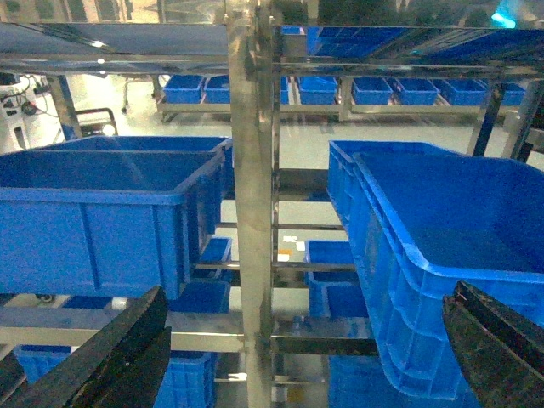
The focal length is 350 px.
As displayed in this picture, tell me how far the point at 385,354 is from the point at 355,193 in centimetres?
30.9

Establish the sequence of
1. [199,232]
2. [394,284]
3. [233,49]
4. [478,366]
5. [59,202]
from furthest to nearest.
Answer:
[199,232], [59,202], [394,284], [233,49], [478,366]

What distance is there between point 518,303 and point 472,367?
0.875ft

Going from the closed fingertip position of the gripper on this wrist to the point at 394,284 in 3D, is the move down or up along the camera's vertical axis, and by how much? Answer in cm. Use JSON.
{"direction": "down", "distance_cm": 5.7}

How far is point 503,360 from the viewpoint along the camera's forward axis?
0.261ft

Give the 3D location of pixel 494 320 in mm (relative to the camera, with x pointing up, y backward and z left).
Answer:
(-26, -81, -51)

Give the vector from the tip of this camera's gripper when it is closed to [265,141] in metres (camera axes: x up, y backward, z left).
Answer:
(0.090, -0.229, 0.023)

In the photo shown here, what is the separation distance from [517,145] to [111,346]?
4.030 feet

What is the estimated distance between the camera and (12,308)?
50.9 cm

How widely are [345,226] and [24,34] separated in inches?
23.29

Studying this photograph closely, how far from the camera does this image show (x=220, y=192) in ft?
2.84

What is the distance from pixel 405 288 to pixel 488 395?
27.4cm

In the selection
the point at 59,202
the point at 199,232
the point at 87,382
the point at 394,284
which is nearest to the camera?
the point at 87,382

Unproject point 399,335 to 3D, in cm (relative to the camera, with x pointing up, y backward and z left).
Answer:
(-13.2, -36.5, -12.7)

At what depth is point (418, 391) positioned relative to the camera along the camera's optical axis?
1.180 feet

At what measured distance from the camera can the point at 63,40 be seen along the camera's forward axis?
42.5 centimetres

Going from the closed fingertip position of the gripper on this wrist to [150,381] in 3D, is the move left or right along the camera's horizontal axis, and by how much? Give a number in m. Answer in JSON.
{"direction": "left", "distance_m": 0.043}

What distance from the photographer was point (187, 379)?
726mm

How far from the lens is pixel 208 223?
0.70 metres

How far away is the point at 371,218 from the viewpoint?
0.51 meters

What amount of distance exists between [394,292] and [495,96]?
35.54 inches

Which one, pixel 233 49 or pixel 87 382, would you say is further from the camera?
pixel 233 49

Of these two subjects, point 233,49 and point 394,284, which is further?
point 394,284

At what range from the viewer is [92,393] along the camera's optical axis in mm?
66

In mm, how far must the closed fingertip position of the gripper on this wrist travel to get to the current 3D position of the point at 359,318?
435

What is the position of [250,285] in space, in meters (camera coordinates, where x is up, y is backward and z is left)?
(-0.089, -0.418, 0.037)
